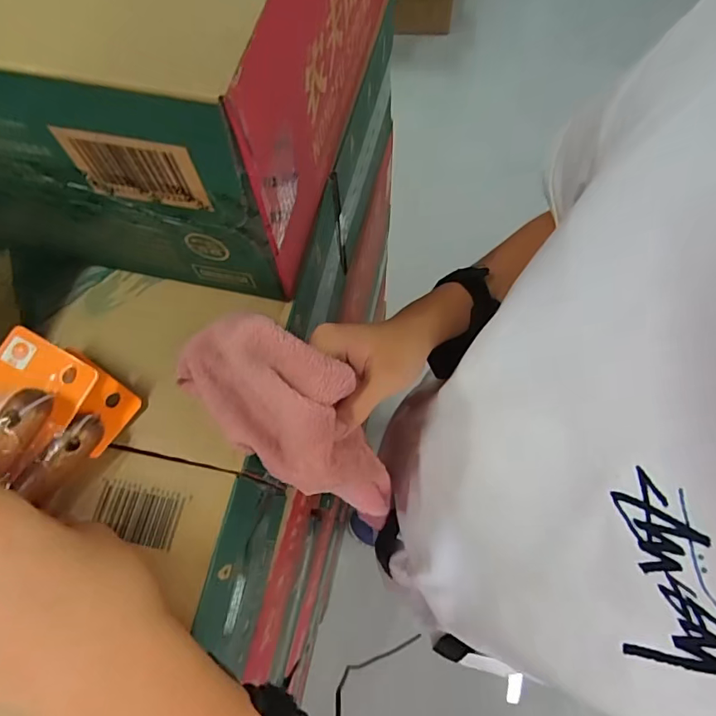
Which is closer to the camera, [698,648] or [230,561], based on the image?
[698,648]

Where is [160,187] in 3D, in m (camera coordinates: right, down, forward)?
(-0.109, -0.094, 0.257)

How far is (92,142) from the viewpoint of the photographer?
0.23 meters

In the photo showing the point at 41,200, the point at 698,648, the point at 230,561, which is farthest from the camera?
the point at 230,561

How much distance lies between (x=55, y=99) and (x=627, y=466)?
1.107 feet

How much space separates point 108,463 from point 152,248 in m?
0.15

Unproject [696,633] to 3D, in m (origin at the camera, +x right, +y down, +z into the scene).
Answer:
(0.160, 0.130, 0.220)

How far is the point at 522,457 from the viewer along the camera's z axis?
1.068ft

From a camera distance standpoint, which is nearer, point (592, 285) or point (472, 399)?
point (592, 285)

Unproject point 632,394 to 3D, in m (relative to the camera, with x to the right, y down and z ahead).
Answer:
(0.148, 0.020, 0.250)

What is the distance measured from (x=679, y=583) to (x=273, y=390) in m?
0.24

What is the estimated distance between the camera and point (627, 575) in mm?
252

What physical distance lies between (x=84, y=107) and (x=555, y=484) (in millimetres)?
334

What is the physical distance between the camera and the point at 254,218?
0.881 feet

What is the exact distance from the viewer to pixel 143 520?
30.9cm

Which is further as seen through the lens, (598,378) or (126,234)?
(126,234)

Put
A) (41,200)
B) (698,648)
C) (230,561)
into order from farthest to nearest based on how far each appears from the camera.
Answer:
(230,561) > (41,200) > (698,648)

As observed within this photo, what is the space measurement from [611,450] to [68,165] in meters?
0.34

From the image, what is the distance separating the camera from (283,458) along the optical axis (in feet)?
1.07

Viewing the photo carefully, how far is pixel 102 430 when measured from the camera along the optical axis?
31.4 cm

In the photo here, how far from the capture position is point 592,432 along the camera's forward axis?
27.3 centimetres

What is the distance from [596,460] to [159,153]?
0.29m

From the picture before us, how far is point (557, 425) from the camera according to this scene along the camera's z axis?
0.30 metres
